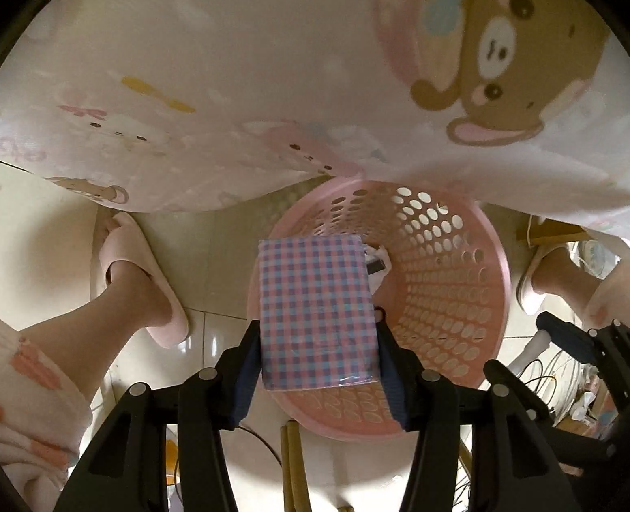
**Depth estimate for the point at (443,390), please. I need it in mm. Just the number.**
64

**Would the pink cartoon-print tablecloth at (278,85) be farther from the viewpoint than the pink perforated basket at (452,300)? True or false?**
false

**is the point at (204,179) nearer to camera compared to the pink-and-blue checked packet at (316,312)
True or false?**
false

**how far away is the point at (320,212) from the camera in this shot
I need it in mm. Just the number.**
215

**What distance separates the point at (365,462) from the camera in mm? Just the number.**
392

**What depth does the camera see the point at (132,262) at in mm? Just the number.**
329

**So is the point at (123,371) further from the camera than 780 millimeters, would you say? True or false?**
false

